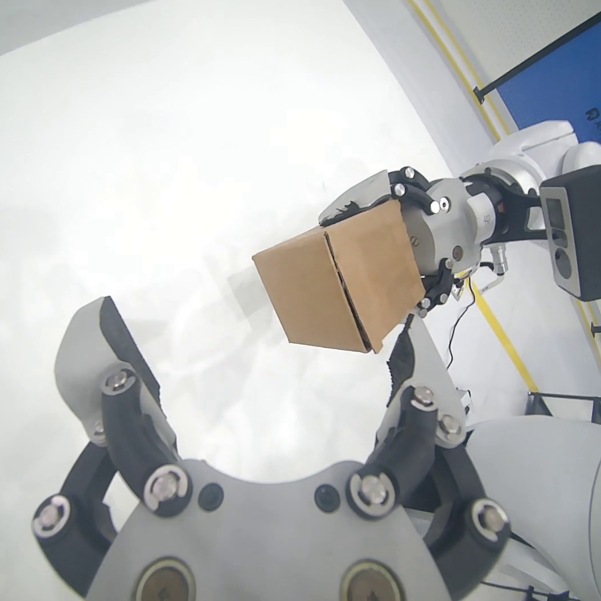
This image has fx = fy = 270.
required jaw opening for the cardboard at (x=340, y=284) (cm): 10.8
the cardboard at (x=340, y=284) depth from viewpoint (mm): 154
